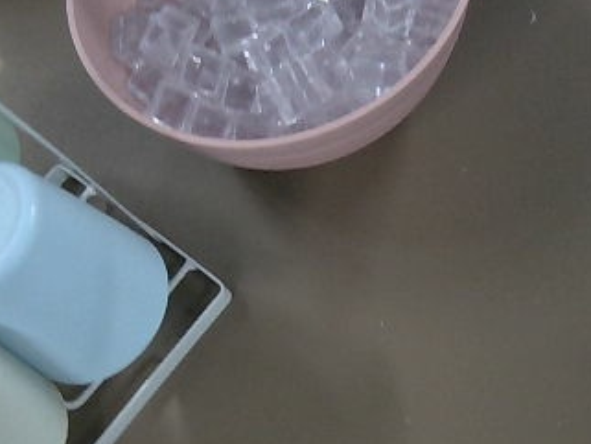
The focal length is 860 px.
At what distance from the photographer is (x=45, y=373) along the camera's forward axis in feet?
1.191

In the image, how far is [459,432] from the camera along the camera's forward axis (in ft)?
1.328

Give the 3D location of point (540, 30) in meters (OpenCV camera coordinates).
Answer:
(0.134, -0.104, 0.474)

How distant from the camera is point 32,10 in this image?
1.823 ft

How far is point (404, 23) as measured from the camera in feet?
1.356

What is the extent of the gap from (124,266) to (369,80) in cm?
14.4

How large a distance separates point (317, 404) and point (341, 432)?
19 millimetres

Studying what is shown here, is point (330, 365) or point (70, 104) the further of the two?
point (70, 104)

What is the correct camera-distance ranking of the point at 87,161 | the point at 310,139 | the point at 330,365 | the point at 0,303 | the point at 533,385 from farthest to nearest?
the point at 87,161 > the point at 330,365 > the point at 533,385 > the point at 310,139 > the point at 0,303

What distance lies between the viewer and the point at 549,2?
0.479 m

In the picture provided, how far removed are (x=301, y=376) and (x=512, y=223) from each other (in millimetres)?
134

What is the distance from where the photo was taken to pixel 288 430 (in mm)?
424

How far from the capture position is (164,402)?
443 mm

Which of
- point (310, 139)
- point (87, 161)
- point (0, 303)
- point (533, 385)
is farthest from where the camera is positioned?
point (87, 161)

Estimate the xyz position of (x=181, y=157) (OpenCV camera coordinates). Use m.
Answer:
(-0.064, -0.036, 0.494)

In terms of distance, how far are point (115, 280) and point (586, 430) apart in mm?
227

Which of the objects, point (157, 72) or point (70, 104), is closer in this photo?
point (157, 72)

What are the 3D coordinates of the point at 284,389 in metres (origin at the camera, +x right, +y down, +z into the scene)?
(-0.006, 0.085, 0.432)

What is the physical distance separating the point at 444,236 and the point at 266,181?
0.104 meters

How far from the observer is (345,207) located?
1.514ft

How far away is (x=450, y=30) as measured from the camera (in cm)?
37.6

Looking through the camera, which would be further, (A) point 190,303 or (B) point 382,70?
(A) point 190,303

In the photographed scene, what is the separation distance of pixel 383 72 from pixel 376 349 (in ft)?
0.444
